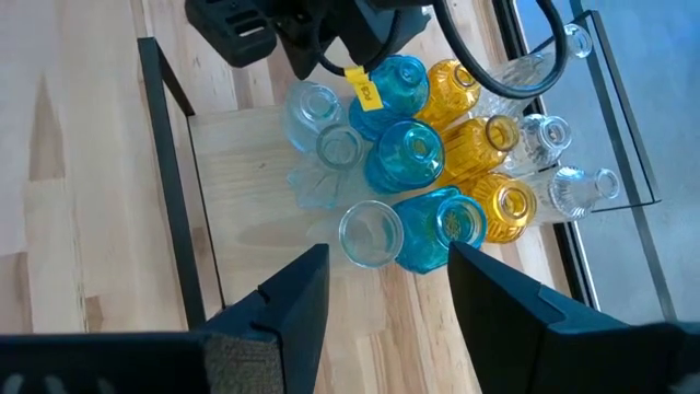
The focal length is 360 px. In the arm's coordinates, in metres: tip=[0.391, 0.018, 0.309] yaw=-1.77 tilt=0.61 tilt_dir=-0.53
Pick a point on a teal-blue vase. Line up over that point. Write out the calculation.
Teal-blue vase: at (443, 218)
Going straight down, the gripper lands at: (304, 269)
Offset right in the image ≈ 0.094 m
Offset up in the image ≈ 0.038 m
Image right, in the arm's axes = (cos(yaw), sin(yaw)) = (cos(-1.77), sin(-1.77)) = (-0.198, -0.980)
Image up, in the arm's axes = (-sin(yaw), cos(yaw)) = (0.980, -0.198)
Move = offset right × image right + offset up × image up = 0.094 × (-0.198, -0.980) + 0.038 × (0.980, -0.198) = (0.019, -0.100) m
New position = tip + move = (0.391, 0.018) + (0.019, -0.100) = (0.410, -0.082) m
Distance to move = √(0.019² + (-0.100)²) = 0.102 m
Lined up before moving (within 0.02 m)? 0.102 ≥ 0.02, so no
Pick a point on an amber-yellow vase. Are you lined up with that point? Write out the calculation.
Amber-yellow vase: at (504, 196)
Going straight down, the gripper lands at: (304, 269)
Offset right in the image ≈ 0.172 m
Offset up in the image ≈ 0.066 m
Image right, in the arm's axes = (cos(yaw), sin(yaw)) = (cos(-1.77), sin(-1.77)) = (-0.198, -0.980)
Image up, in the arm's axes = (-sin(yaw), cos(yaw)) = (0.980, -0.198)
Move = offset right × image right + offset up × image up = 0.172 × (-0.198, -0.980) + 0.066 × (0.980, -0.198) = (0.031, -0.182) m
New position = tip + move = (0.391, 0.018) + (0.031, -0.182) = (0.422, -0.164) m
Distance to move = √(0.031² + (-0.182)²) = 0.185 m
Lined up (within 0.02 m)? 0.185 ≥ 0.02, so no
